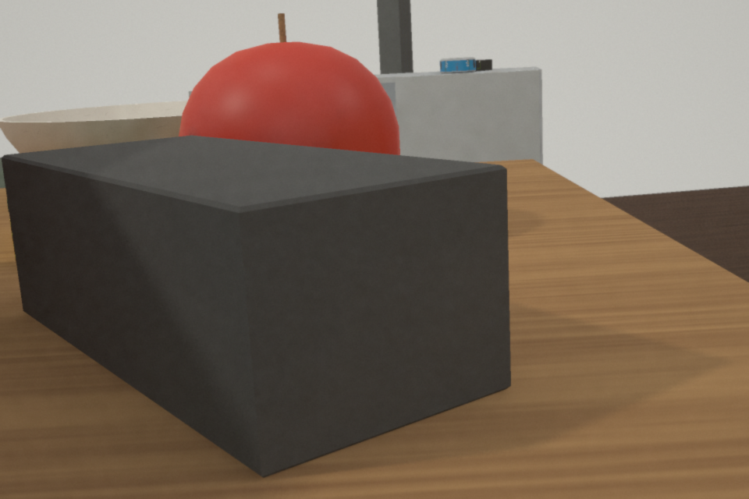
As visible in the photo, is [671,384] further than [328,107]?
No

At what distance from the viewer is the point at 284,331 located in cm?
14.7

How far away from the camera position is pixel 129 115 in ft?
1.872

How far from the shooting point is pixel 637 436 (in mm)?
158

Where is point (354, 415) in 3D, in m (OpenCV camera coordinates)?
(-0.004, 0.030, 0.159)

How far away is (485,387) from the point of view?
17.8 centimetres

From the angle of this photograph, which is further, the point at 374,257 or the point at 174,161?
the point at 174,161

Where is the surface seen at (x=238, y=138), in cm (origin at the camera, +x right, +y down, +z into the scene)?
(-4.5, -3.6, 29.0)

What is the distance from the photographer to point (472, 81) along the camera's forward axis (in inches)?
80.04

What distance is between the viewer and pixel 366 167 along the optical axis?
0.180 m

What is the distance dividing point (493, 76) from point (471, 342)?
191.3 cm

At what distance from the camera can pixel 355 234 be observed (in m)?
0.153

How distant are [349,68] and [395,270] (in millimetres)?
161

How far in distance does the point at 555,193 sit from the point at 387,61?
10.015ft

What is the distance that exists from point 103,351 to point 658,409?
4.84 inches

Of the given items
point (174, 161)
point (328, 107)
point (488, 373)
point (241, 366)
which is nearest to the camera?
point (241, 366)

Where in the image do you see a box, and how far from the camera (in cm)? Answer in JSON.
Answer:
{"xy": [271, 283], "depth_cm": 14.4}

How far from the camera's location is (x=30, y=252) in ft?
0.792
